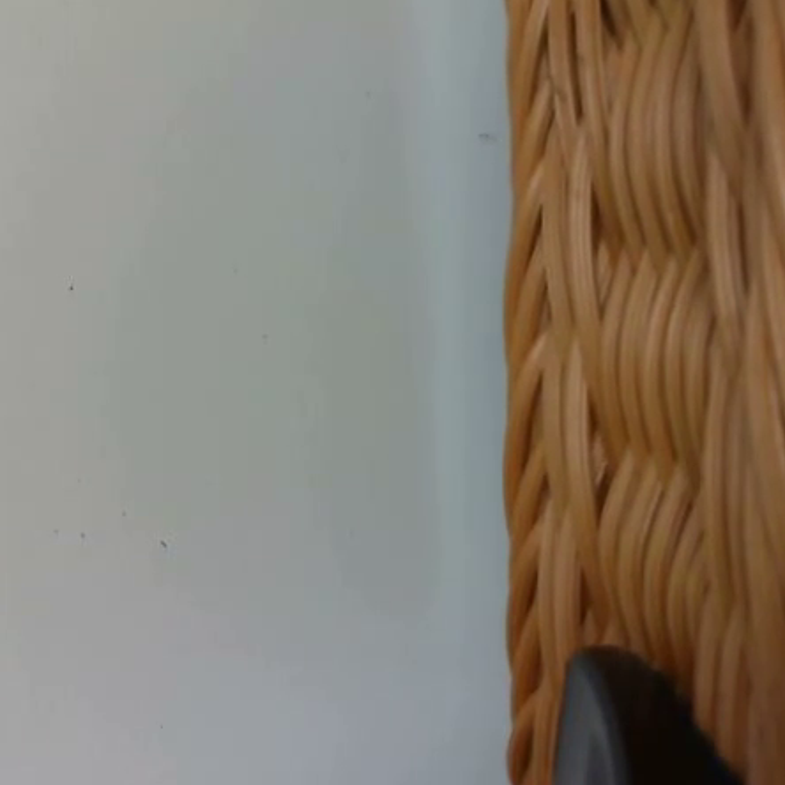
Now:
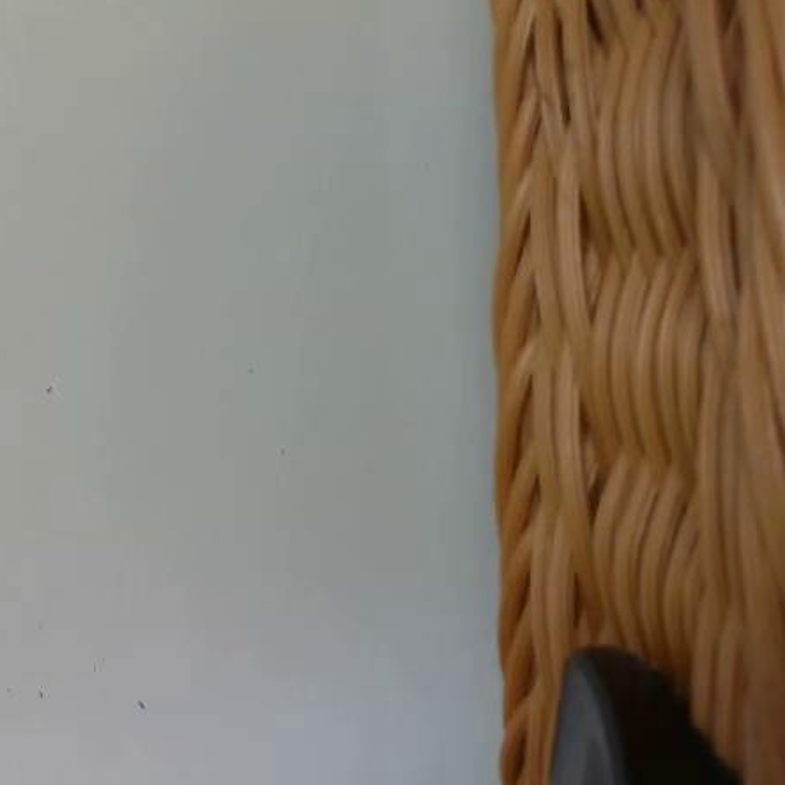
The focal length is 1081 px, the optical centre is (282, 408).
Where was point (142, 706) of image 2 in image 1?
[169, 544]
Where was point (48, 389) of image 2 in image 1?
[73, 285]
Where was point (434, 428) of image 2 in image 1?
[395, 312]
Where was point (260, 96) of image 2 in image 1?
[229, 35]
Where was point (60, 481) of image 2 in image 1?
[89, 360]
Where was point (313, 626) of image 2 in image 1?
[305, 478]
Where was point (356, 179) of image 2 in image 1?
[315, 103]
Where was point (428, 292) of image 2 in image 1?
[383, 197]
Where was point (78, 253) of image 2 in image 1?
[89, 172]
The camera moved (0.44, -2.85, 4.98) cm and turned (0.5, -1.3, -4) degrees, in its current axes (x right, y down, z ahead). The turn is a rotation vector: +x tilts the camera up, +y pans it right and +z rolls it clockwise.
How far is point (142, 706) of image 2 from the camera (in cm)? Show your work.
In image 1: (169, 544)
Lens distortion: small
Corrected for the turn = (169, 544) rotated by (-0.5, 1.3, 4) degrees = (184, 546)
Shift in y = 546 - 706 = -160 px
Pixels from centre = 546 - 408 = 138 px
Depth = (focal length · move down - pixels from centre · move ahead) / shift = (1081 · (-2.85) - 138 · 4.98) / (-160) = (-3080.85 - 687.24) / (-160) = -3768.09 / (-160) = 23.6 cm
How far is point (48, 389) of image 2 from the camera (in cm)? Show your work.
In image 1: (73, 285)
Lens distortion: small
Corrected for the turn = (73, 285) rotated by (-0.5, 1.3, 4) degrees = (107, 282)
Shift in y = 282 - 389 = -107 px
Pixels from centre = 282 - 408 = -126 px
Depth = (focal length · move down - pixels from centre · move ahead) / shift = (1081 · (-2.85) - (-126) · 4.98) / (-107) = (-3080.85 - (-627.48)) / (-107) = -2453.37 / (-107) = 22.9 cm
